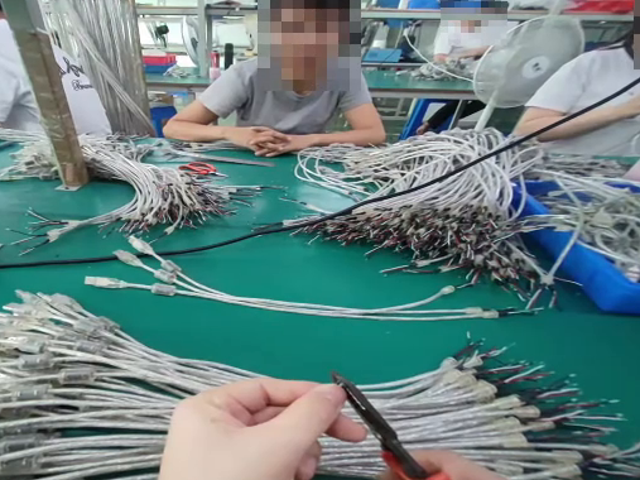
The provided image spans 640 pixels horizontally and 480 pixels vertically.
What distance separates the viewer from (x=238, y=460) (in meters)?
0.153

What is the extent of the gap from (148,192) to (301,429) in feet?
1.987

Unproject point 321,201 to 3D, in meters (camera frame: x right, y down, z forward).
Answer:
(-0.006, -0.091, 0.760)

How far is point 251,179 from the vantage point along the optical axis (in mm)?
844

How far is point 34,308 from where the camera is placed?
338mm

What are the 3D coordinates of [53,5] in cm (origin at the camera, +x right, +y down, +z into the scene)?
(-106.7, -124.5, 153.7)

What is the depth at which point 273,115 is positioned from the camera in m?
1.147

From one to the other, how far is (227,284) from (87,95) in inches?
46.46

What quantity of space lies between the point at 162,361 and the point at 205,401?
0.156 meters

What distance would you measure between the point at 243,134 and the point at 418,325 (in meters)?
0.786

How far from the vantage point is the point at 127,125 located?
1.933m

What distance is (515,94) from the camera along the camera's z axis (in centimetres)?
229.0

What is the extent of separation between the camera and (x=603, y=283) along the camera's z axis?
54.8cm

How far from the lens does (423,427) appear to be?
0.295m

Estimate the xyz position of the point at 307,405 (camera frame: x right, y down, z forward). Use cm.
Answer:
(-0.7, 11.1, 18.9)

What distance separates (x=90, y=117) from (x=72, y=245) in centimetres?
104.3

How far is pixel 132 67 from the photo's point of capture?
1691 mm
